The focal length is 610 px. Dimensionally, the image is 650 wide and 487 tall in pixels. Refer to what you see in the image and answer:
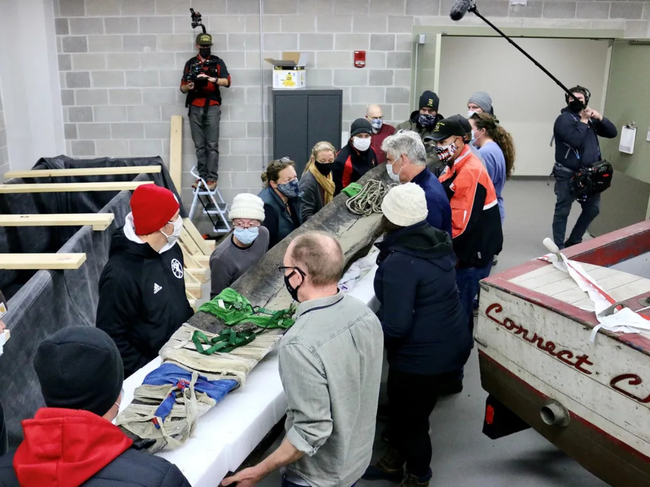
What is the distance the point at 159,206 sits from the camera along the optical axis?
2.48 metres

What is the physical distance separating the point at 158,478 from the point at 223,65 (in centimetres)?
611

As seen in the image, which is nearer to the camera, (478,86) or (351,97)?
(351,97)

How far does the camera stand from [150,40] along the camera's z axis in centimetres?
694

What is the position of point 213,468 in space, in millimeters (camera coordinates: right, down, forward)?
(-350, 704, 1893)

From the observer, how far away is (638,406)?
2.03 metres

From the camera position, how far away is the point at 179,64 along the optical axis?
700 cm

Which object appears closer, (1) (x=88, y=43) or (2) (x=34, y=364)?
(2) (x=34, y=364)

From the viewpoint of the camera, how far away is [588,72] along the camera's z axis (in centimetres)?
973

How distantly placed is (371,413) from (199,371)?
73cm

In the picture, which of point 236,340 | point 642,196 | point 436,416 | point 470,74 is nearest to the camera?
point 236,340

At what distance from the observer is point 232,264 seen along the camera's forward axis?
3.27m

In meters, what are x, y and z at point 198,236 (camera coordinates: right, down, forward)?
(-1.31, -0.07, 6.29)

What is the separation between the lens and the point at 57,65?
23.1 ft

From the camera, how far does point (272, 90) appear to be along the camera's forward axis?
22.0 ft

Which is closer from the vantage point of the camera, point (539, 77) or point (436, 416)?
point (436, 416)

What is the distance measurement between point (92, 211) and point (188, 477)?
3792mm

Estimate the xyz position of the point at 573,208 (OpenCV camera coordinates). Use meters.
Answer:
(3.50, -0.49, 8.53)

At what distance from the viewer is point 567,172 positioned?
5.82 metres

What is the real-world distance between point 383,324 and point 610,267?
135 centimetres

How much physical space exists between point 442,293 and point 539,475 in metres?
1.21

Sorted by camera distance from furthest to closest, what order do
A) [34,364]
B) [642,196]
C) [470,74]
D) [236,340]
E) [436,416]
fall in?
[470,74]
[642,196]
[436,416]
[236,340]
[34,364]

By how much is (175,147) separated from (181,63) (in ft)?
3.16
